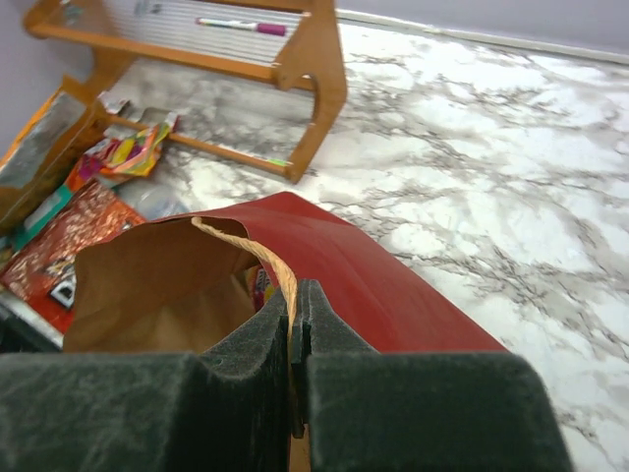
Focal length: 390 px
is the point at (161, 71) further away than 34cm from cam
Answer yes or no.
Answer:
yes
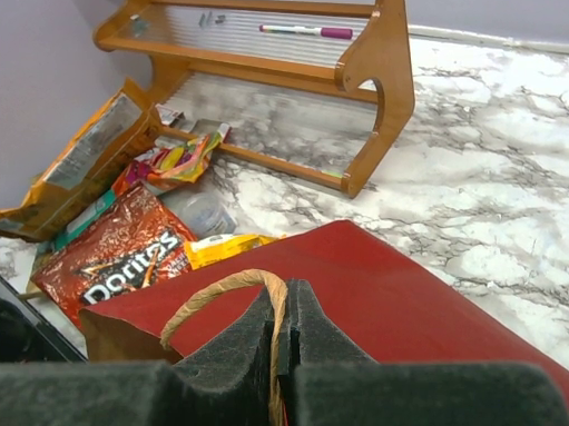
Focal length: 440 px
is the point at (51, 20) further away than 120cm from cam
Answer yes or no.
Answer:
no
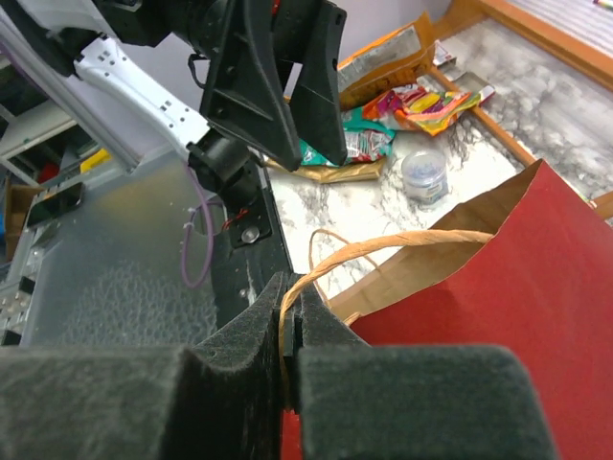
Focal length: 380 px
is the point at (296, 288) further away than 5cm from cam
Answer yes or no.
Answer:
yes
